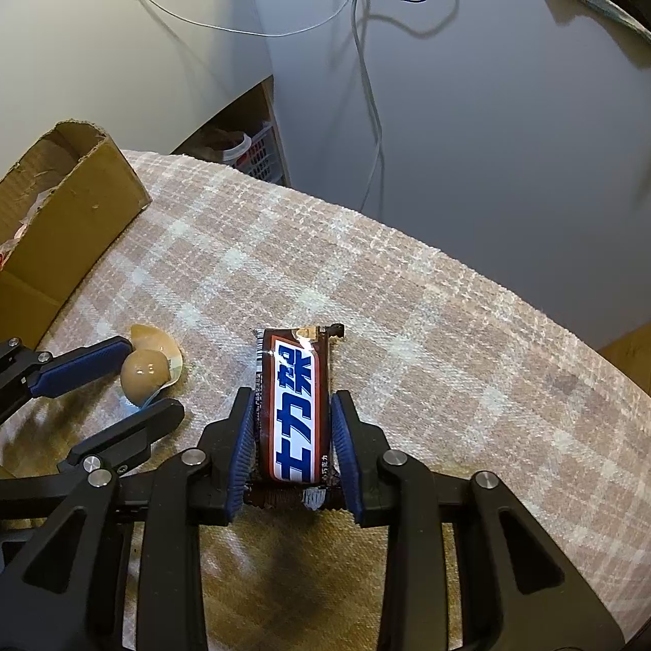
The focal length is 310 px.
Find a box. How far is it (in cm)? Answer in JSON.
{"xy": [95, 197], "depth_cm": 15.6}
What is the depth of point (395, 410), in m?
0.12
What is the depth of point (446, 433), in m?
0.12
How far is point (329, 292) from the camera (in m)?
0.15
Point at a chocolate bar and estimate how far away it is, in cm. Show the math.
Pixel: (292, 419)
Edges: (255, 404), (328, 405)
Span in pixels = √((328 - 255)² + (405 - 404)²) = 73 px
True span ≈ 2.7 cm
Depth = focal length · true span / span in pixels = 310 · 2.7 / 73 = 11.5 cm
